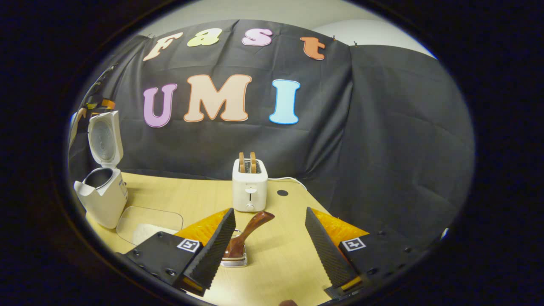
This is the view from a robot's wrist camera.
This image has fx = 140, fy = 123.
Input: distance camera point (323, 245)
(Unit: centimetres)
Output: 7.8 cm
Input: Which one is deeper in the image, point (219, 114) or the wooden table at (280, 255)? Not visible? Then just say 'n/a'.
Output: Point (219, 114)
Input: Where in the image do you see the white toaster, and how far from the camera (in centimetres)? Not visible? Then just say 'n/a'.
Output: (250, 185), 45.5 cm
